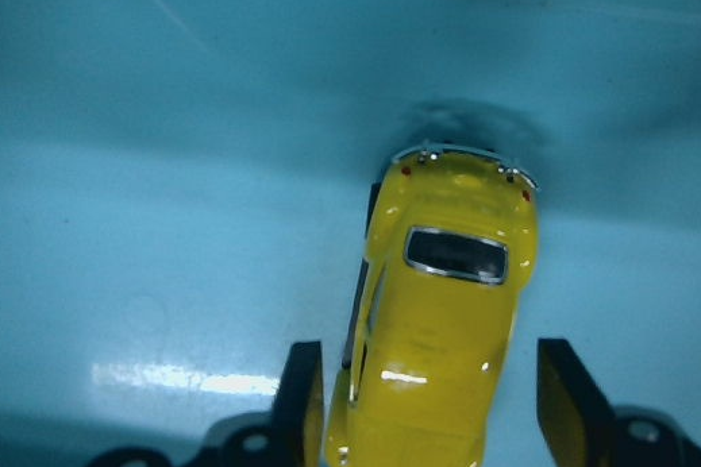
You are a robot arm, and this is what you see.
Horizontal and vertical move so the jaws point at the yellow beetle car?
Right by 0.6 cm, up by 3.9 cm
